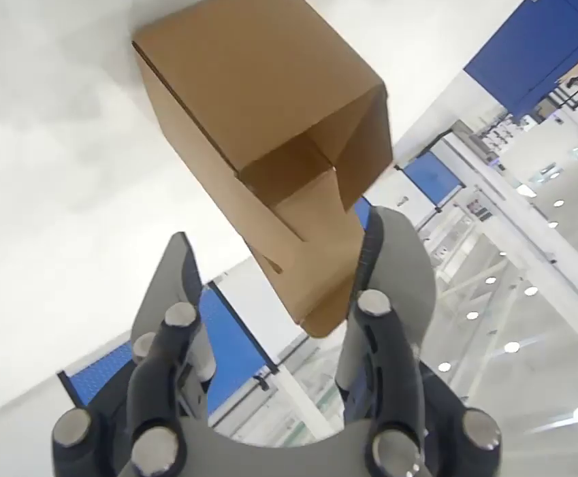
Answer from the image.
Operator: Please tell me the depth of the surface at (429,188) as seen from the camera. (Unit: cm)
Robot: Looks like 525.7 cm.
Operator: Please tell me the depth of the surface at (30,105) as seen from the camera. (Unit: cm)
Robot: Looks like 12.3 cm.
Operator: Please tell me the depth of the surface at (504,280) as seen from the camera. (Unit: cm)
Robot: Looks like 533.1 cm.
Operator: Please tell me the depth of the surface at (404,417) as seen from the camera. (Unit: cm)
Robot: Looks like 6.7 cm.
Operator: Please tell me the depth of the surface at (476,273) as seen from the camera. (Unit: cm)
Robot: Looks like 559.7 cm.
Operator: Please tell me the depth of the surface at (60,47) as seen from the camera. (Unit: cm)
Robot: Looks like 11.3 cm.
